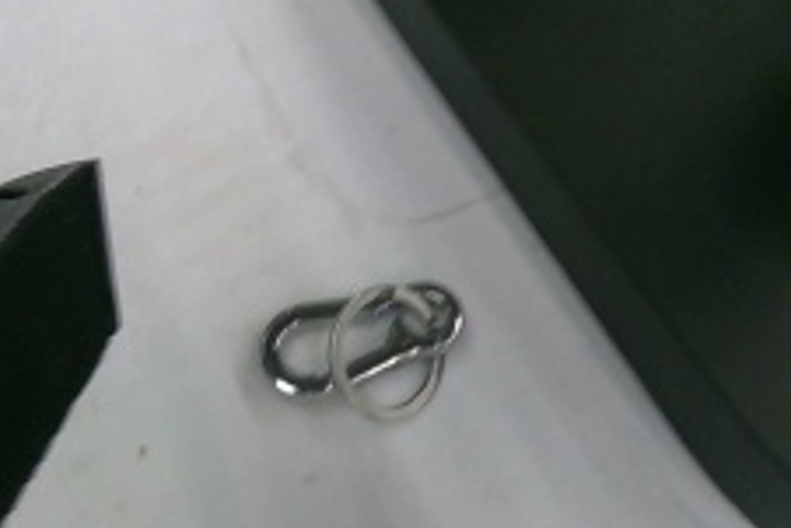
the silver keychain clip grip opening: 1.1 inches
the silver keychain clip len: 1.7 inches
the silver keychain clip z distance from camera: 7.0 inches
